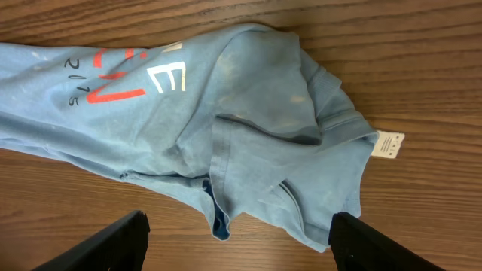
<question>Seen from the wrist camera, should the robot steer its gripper right or left to approach the small white paper tag seen at (388, 143)?
1: left
2: right</question>
<answer>2: right</answer>
<question>If the small white paper tag seen at (388, 143) were slid sideways to the nearer side edge of the photo, which edge would it reach, left or right?
1: right
2: left</question>
<answer>1: right</answer>
